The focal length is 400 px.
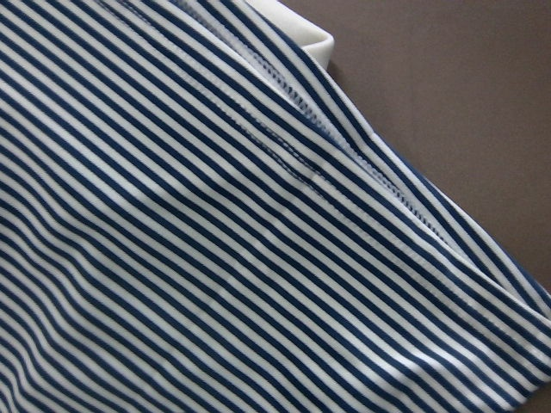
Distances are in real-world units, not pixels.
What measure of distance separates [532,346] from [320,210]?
0.351ft

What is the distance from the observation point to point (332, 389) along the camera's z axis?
0.171 meters

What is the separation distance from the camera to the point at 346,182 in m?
0.167

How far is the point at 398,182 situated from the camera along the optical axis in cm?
17.0

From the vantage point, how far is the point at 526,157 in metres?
0.167

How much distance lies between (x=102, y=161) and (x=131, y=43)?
5.3 centimetres

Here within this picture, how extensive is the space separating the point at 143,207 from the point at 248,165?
4.9cm

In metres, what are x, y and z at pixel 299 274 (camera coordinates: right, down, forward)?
(0.010, 0.031, 0.174)

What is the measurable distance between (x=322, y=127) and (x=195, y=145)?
5.5cm

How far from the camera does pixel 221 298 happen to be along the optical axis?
0.174 m

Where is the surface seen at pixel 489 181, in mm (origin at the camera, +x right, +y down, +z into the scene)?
(90, -10, 168)

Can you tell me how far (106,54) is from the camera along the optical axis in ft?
0.566

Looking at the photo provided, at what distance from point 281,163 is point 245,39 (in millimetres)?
55

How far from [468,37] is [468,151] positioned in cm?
4.8

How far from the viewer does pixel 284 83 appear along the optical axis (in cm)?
16.9

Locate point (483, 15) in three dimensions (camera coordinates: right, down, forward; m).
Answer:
(0.088, -0.081, 0.168)

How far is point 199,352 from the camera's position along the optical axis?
6.81 inches

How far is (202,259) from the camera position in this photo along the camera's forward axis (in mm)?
174
